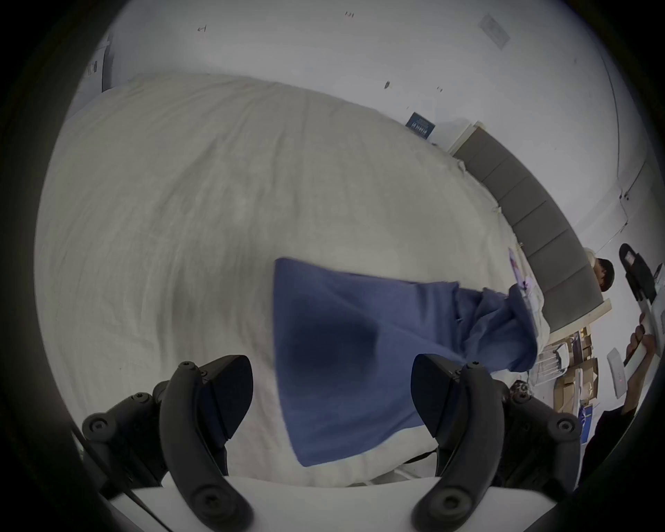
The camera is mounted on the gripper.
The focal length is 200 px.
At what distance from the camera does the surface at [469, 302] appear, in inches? Maybe 9.4 inches.
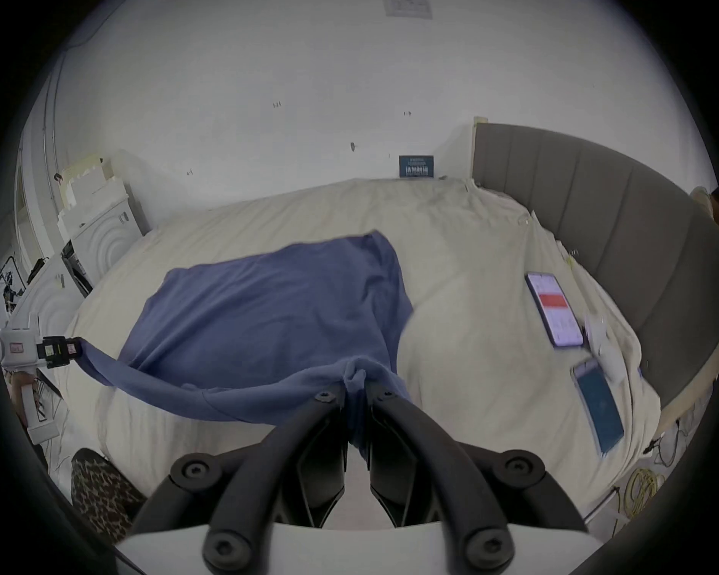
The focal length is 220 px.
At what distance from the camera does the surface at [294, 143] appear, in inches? Maybe 34.7 inches.
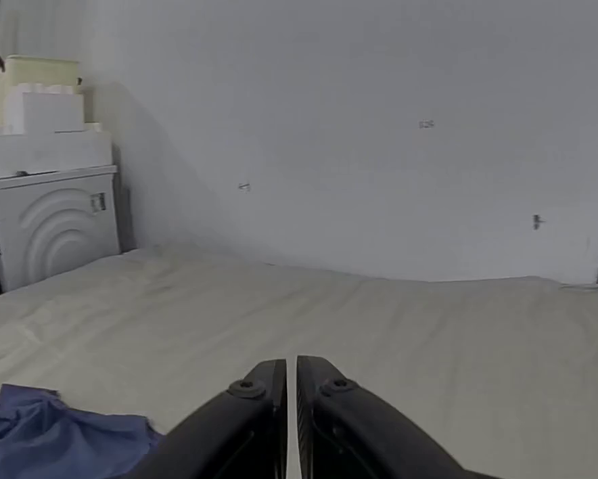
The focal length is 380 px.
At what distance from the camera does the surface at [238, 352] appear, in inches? Maybe 28.6 inches.
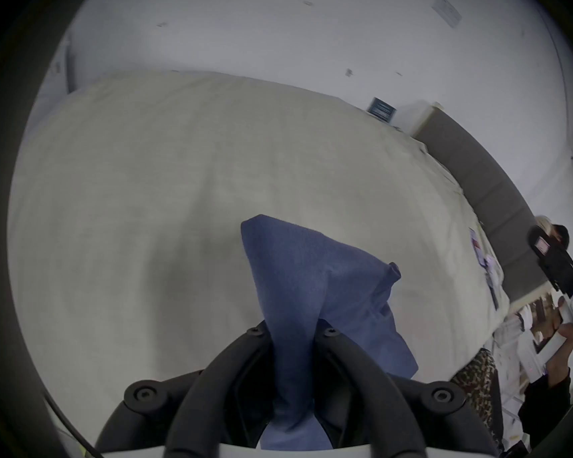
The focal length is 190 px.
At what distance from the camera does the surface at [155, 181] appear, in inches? Maybe 8.9 inches.
